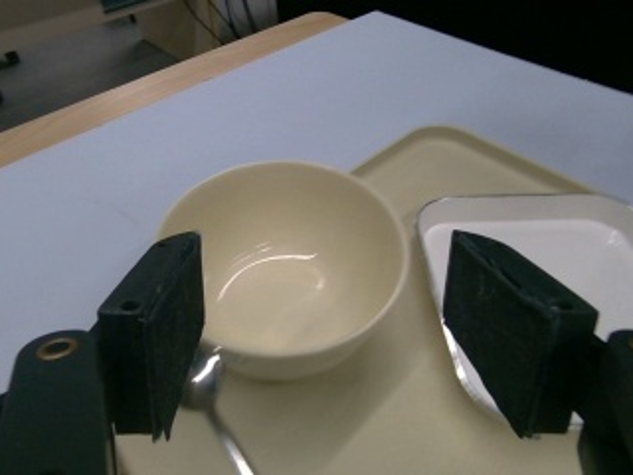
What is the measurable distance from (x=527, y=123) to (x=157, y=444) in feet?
1.267

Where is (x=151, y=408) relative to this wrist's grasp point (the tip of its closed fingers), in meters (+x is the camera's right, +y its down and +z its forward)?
(-0.028, 0.021, -0.044)

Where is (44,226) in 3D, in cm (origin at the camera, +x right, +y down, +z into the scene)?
(-19.5, -0.8, 29.1)

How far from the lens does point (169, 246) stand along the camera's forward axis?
9.2 centimetres

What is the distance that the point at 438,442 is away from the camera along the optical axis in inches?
8.10

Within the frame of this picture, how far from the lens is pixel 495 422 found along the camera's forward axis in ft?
0.702

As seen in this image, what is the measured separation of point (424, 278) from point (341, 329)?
0.066 meters

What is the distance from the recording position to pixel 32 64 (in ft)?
5.558

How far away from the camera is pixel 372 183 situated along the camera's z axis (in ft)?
1.094

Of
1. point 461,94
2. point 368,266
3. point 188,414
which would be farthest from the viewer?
point 461,94

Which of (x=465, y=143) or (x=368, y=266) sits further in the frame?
(x=465, y=143)

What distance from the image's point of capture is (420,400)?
219 millimetres

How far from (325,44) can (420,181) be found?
0.847 ft

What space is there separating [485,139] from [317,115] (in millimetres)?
145

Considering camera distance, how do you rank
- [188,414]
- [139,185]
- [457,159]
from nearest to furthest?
[188,414] < [139,185] < [457,159]

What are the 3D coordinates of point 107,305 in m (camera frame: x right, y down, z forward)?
(-0.034, 0.011, 0.068)

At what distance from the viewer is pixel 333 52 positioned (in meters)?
0.491

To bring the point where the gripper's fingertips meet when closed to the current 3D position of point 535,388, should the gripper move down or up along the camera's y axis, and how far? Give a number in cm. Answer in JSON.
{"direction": "down", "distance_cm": 1.8}

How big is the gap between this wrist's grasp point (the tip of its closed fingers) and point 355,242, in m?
0.135

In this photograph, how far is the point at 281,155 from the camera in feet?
1.166

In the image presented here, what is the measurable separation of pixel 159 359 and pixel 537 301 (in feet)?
0.213

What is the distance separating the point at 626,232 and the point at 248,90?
335 mm

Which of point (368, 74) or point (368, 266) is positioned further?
point (368, 74)

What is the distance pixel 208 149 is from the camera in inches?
14.12

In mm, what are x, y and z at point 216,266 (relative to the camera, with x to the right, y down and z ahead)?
(-60, 17, 255)

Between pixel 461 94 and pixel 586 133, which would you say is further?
pixel 461 94

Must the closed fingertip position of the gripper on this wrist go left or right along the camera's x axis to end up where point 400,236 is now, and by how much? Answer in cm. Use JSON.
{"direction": "right", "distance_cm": 3.9}
